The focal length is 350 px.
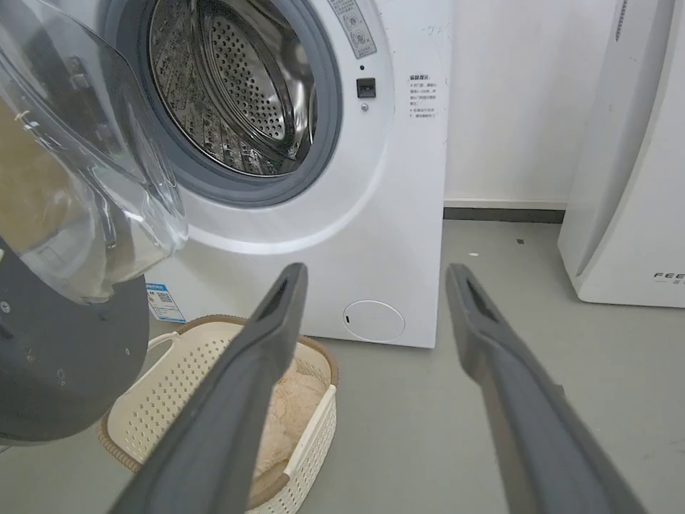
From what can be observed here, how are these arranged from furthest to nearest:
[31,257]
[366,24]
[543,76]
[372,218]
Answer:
[543,76]
[372,218]
[366,24]
[31,257]

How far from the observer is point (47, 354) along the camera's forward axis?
22.4cm

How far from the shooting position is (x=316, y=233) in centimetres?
56.7

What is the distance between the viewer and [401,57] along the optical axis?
1.218 ft

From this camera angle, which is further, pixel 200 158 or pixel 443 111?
pixel 200 158

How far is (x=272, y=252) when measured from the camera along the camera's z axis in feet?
1.97

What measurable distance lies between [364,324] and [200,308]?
0.34 m

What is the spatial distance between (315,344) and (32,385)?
13.93 inches

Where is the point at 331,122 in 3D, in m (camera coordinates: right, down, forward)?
(-0.014, -0.177, 0.458)

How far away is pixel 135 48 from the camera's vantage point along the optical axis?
50.4 centimetres

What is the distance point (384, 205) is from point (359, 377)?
349mm

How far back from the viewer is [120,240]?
0.965 feet

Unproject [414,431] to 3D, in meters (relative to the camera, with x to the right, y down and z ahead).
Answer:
(0.119, 0.286, 0.566)

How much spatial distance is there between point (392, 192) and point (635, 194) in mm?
422

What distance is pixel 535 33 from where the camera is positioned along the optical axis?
2.331ft

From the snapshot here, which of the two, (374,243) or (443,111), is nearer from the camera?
(443,111)

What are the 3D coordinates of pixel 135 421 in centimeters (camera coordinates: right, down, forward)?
(-30.1, 24.1, 52.9)

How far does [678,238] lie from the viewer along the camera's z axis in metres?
0.56

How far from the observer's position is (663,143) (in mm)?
474

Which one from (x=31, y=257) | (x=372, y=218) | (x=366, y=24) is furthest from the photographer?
(x=372, y=218)

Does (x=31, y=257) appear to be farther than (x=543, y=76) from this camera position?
No

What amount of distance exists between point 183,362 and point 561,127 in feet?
3.17

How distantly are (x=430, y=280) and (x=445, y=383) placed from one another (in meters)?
0.21
